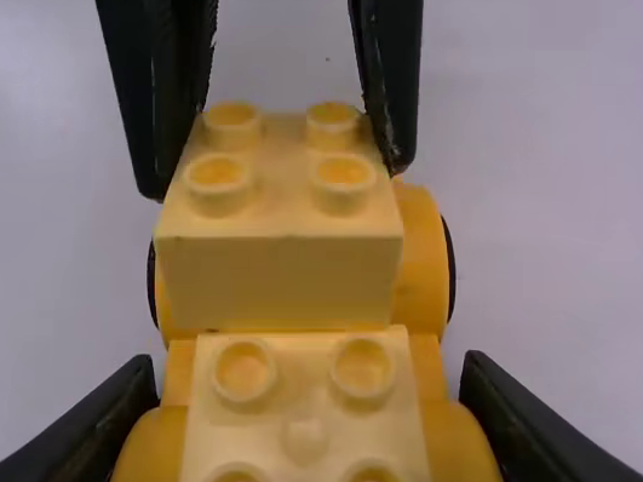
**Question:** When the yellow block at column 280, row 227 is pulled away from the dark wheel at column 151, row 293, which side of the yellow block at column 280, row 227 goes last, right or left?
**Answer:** Left.

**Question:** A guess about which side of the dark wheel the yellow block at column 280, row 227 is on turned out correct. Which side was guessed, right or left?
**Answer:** Right.

